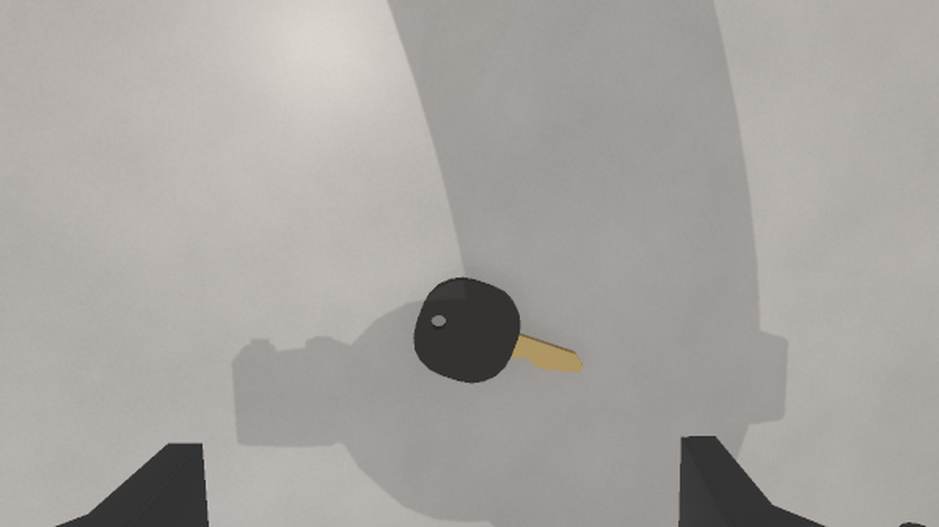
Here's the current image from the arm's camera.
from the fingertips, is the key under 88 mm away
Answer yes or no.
Yes.
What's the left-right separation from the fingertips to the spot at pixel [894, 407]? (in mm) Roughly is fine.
122 mm to the right.
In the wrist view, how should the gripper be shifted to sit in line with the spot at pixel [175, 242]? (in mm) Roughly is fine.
71 mm to the left / 29 mm up.
